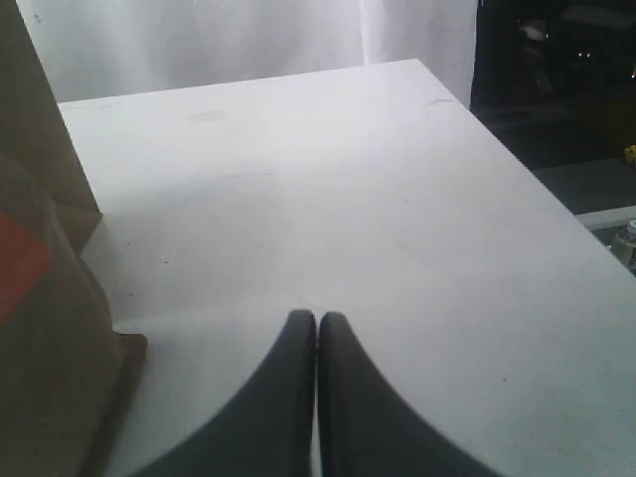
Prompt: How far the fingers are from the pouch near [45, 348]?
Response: 17.1 cm

